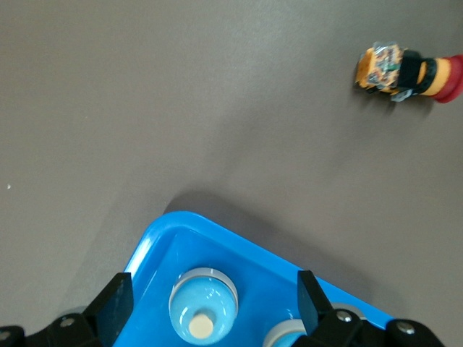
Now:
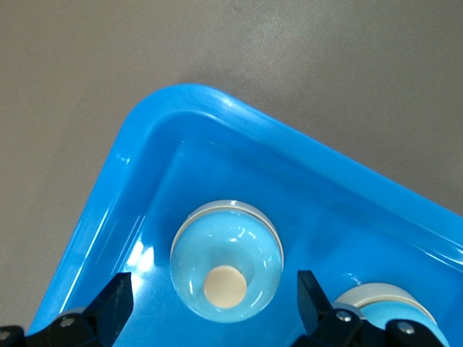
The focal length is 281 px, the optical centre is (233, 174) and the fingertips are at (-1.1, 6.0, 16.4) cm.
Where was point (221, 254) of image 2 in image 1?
[200, 306]
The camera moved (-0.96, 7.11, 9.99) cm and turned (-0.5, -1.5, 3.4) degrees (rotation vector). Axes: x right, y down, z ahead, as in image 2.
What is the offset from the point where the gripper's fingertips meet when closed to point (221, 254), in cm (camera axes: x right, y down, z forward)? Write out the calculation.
Match in image 1: (200, 306)
Lens distortion: small
With the camera's turn undone = (200, 306) rotated by (0.5, 1.5, -3.4) degrees = (215, 304)
Parallax in y = 304 − 254 = 50 px
Pixels from centre = 304 − 174 = 130 px
Depth = (focal length × move down − pixels from centre × move ahead) / parallax = (281 × 7.11 − 130 × 9.99) / 50 = (1997.91 − 1298.7) / 50 = 699.21 / 50 = 14.0 cm
Right of the camera = (x − centre x) × depth / focal length = (221 − 233) × 14.0 / 281 = -0.6 cm
Down from the camera = (y − centre y) × depth / focal length = (254 − 174) × 14.0 / 281 = 4.0 cm
From the fingertips = (right, down, depth) − fingertips = (-0.6, 4.0, 14.0) − (-1.1, 6.0, 16.4) = (0.5, -2.0, -2.4) cm
Between the fingers? no
